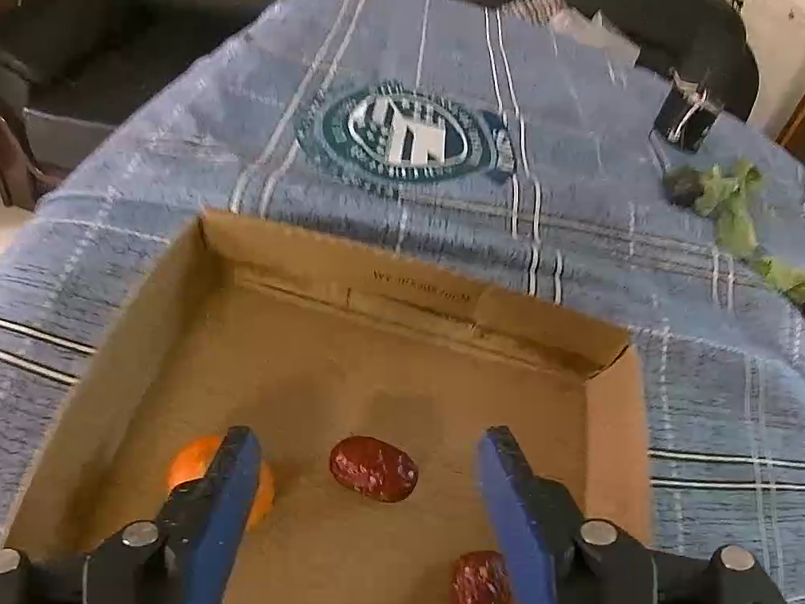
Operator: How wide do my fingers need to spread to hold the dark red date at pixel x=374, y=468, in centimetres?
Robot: Probably around 2.0 cm.
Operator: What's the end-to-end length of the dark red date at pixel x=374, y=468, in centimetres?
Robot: I'd say 3.2 cm.
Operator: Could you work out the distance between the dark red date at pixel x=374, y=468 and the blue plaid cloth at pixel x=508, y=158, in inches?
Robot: Close to 9.5 in.
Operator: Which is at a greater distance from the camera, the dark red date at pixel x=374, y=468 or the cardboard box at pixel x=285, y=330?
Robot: Looks like the cardboard box.
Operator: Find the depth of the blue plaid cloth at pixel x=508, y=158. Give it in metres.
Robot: That's 0.321 m.
